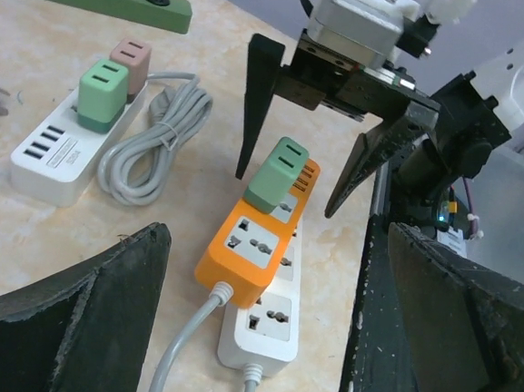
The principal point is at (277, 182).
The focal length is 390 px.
Relative to the gripper's fingertips, what are the x, y and z of the mint-green USB plug? Camera axes x right, y down, z forward; units m. Answer: 0.001, -0.025, 0.126
